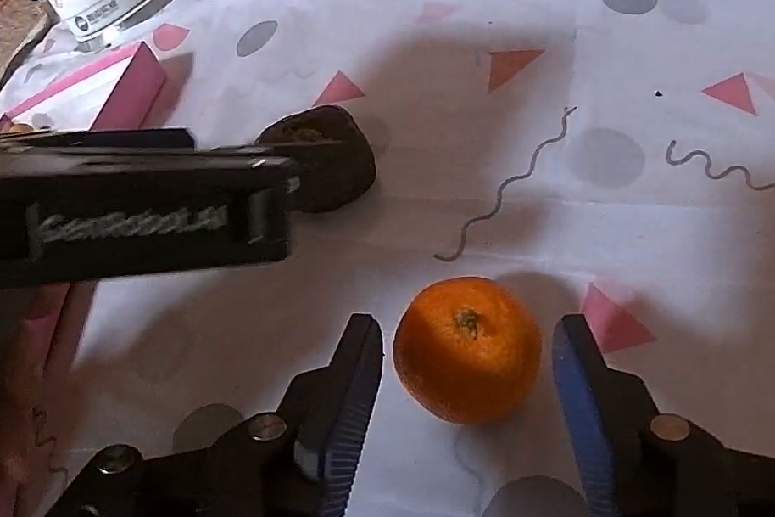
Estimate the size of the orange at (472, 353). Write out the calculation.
True size ≈ 3.8 cm
Opposite edges: (409, 306), (526, 394)
Size in pixels = sqrt((526 - 409)^2 + (394 - 306)^2) = 146 px
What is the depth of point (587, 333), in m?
0.11
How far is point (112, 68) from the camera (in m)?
0.29
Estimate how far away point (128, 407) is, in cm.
15.1
